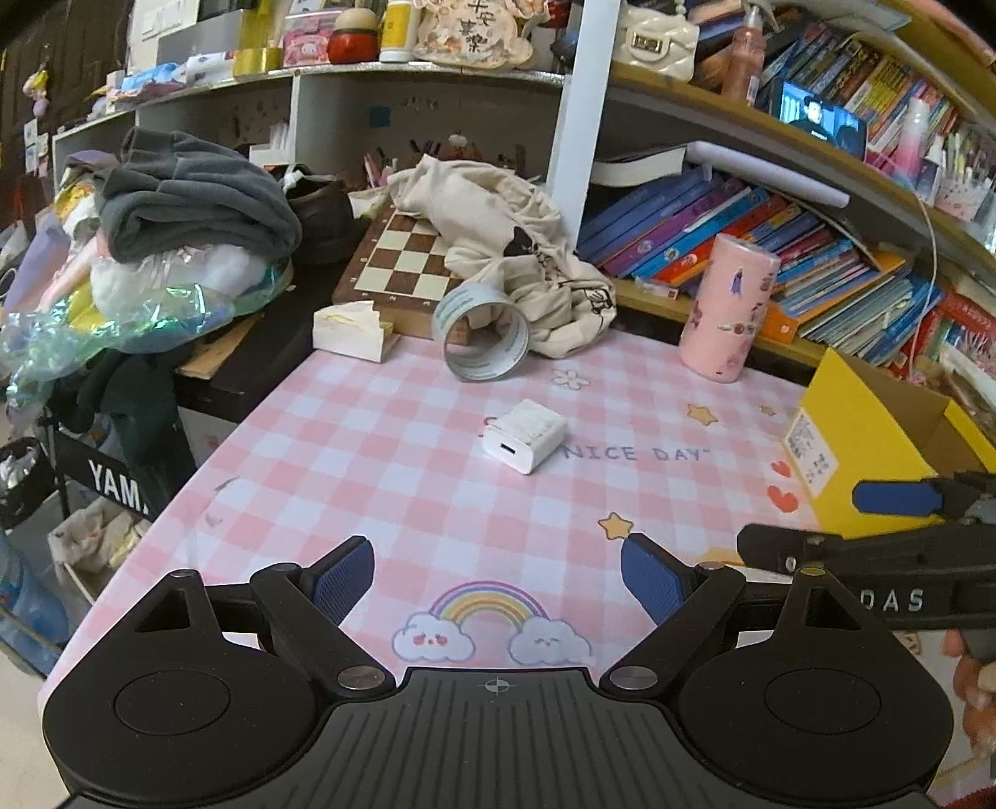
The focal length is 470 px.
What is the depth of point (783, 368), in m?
0.59
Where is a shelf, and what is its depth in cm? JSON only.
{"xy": [664, 302], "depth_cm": 58.5}
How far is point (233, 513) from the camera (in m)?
0.27
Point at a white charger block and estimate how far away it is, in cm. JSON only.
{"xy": [527, 434], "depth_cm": 33.7}
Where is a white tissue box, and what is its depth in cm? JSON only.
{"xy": [352, 331], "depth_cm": 42.5}
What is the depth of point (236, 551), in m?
0.25
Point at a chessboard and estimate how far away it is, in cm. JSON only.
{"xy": [404, 257], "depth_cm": 47.6}
